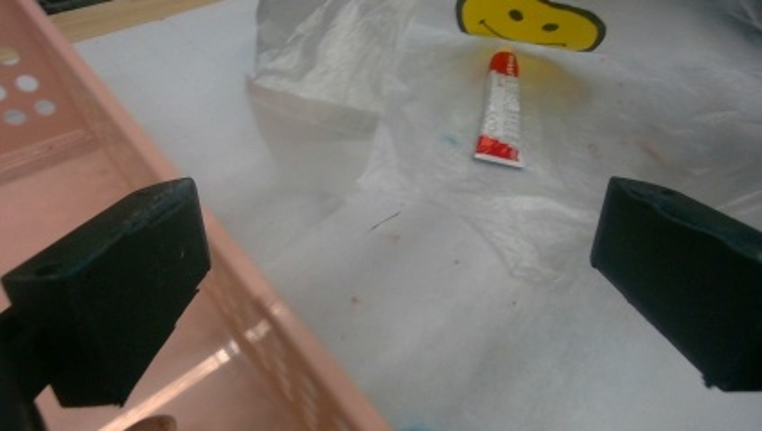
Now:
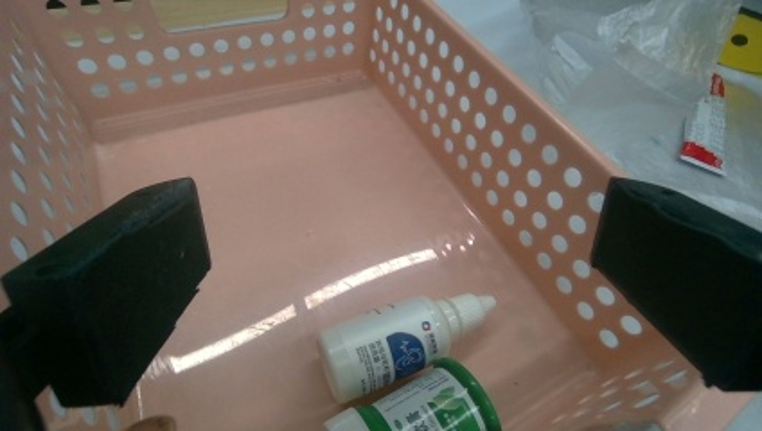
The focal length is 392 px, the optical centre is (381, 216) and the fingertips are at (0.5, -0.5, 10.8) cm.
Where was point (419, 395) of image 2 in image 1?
out of view
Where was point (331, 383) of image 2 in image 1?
out of view
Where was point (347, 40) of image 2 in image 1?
[37, 98]
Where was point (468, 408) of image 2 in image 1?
out of view
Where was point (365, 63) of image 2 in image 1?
[81, 121]
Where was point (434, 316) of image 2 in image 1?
out of view
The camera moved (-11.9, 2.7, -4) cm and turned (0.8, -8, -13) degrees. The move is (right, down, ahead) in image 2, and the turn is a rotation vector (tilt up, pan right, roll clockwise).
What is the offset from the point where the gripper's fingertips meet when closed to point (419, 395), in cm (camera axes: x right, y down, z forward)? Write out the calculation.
Match in image 1: out of view, so can't triangulate
Estimated depth ≈ 14.0 cm
Right of the camera = (x − centre x) × depth ÷ focal length = (419 − 381) × 14.0 ÷ 392 = 1.4 cm
Down from the camera = (y − centre y) × depth ÷ focal length = (395 − 216) × 14.0 ÷ 392 = 6.4 cm
From the fingertips = (right, down, depth) − fingertips = (1.4, 6.4, 14.0) − (0.5, -0.5, 10.8) = (0.9, 6.9, 3.2) cm
Would the fingertips close on that exact spot? no
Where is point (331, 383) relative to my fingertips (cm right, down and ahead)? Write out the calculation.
Match in image 1: out of view, so can't triangulate
Estimated depth ≈ 15.4 cm
Right of the camera = (x − centre x) × depth ÷ focal length = (331 − 381) × 15.4 ÷ 392 = -2.0 cm
Down from the camera = (y − centre y) × depth ÷ focal length = (383 − 216) × 15.4 ÷ 392 = 6.6 cm
From the fingertips = (right, down, depth) − fingertips = (-2.0, 6.6, 15.4) − (0.5, -0.5, 10.8) = (-2.5, 7.1, 4.6) cm
Would the fingertips close on that exact spot? no
